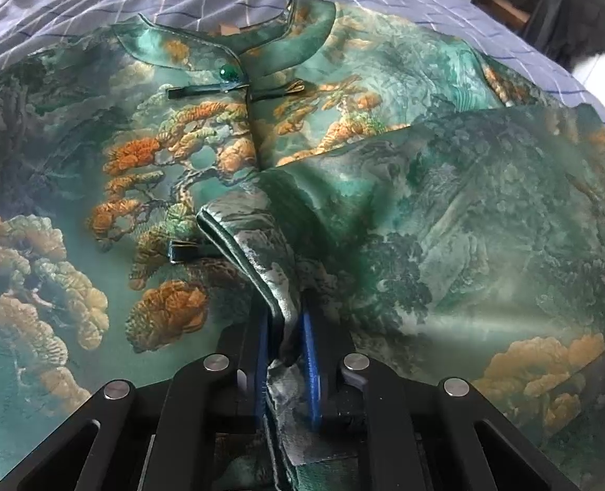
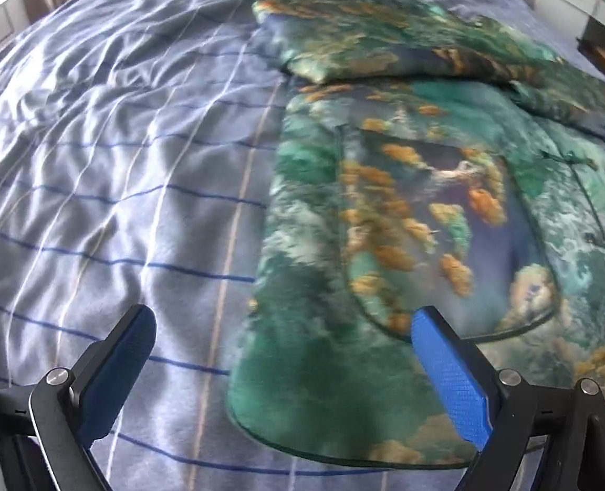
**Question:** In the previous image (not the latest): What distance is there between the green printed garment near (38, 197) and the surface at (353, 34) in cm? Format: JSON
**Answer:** {"estimate_cm": 22.2}

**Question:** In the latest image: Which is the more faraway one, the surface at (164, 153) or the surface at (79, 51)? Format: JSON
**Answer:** {"estimate": "surface at (79, 51)"}

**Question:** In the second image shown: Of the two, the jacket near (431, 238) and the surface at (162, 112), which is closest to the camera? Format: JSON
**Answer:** {"estimate": "jacket near (431, 238)"}

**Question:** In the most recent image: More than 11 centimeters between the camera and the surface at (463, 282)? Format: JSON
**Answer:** {"estimate": true}

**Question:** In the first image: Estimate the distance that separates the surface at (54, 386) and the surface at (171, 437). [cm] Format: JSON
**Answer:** {"estimate_cm": 6.1}

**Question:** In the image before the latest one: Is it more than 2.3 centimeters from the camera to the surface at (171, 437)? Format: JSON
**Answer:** {"estimate": true}

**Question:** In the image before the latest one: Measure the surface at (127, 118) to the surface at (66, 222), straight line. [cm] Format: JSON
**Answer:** {"estimate_cm": 6.5}

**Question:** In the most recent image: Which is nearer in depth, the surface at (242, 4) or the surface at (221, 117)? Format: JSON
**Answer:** {"estimate": "surface at (221, 117)"}

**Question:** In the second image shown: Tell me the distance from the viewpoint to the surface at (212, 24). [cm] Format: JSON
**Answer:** {"estimate_cm": 33.7}

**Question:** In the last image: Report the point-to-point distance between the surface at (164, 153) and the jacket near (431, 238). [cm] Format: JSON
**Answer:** {"estimate_cm": 18.2}

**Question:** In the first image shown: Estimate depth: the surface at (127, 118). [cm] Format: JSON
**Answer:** {"estimate_cm": 13.9}

